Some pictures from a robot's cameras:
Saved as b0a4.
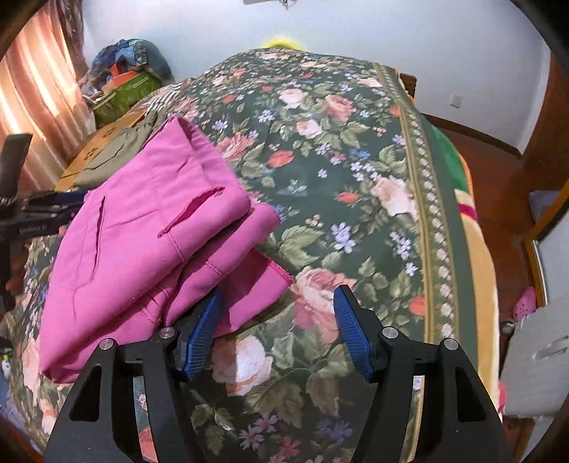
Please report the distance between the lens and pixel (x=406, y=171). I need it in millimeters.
Roughly 226 mm
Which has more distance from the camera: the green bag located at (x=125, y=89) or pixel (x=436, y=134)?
The green bag located at (x=125, y=89)
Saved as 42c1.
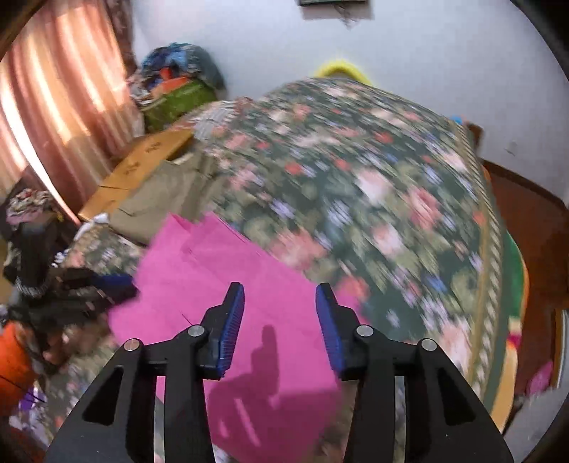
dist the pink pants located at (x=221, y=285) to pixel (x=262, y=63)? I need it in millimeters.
Roughly 1562 mm
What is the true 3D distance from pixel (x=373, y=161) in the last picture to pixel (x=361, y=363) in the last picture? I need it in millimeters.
Roughly 266 mm
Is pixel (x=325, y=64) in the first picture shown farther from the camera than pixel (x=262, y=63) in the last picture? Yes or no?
No
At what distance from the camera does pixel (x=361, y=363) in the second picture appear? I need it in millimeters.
Roughly 62 mm
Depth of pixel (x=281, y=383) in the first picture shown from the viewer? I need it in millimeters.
Roughly 103 mm
